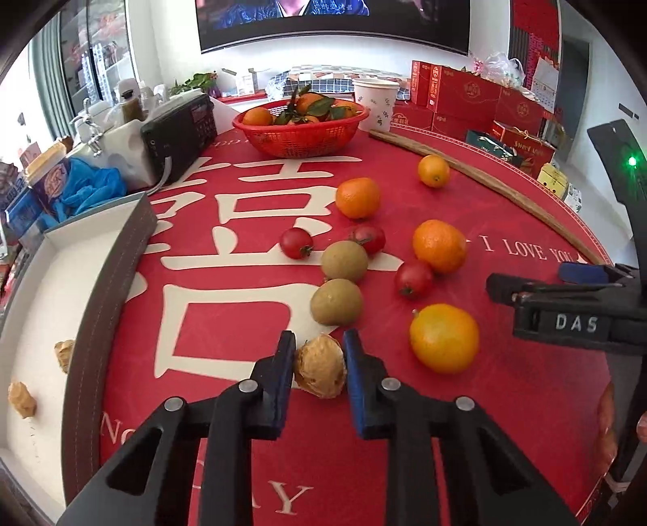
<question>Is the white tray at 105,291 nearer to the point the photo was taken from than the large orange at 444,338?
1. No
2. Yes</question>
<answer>1</answer>
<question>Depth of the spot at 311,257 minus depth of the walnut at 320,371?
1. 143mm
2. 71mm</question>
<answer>2</answer>
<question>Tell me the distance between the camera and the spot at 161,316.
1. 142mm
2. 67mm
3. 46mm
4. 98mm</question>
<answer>1</answer>
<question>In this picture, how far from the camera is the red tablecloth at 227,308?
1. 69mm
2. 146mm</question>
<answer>2</answer>
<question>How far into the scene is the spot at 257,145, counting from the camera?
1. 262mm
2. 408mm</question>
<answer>1</answer>
